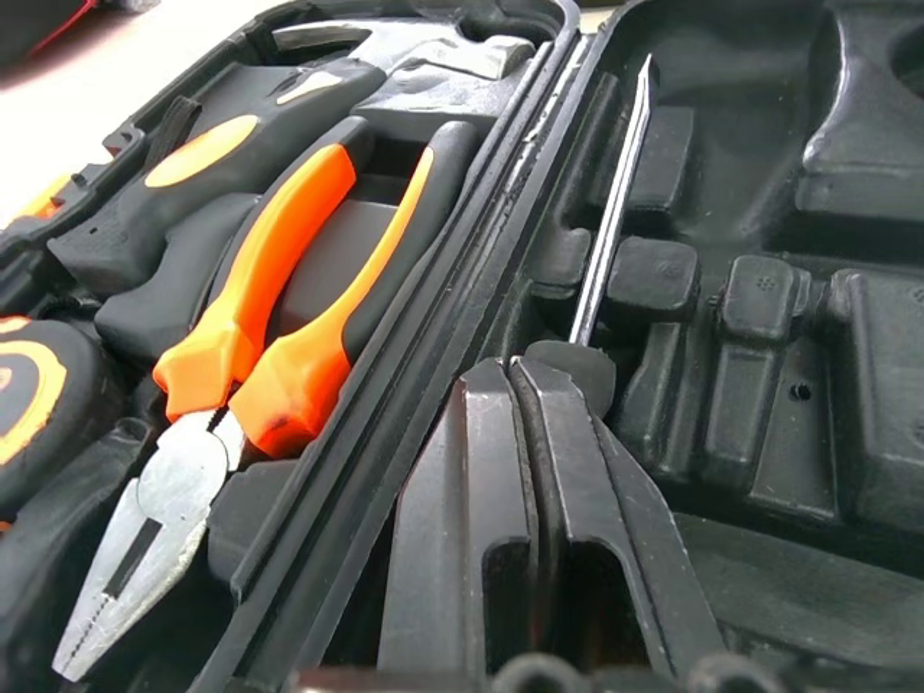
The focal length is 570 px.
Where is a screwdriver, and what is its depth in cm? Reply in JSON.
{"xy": [113, 251], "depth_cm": 15.4}
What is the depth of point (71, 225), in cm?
16.5
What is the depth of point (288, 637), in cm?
8.6
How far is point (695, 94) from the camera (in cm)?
17.0
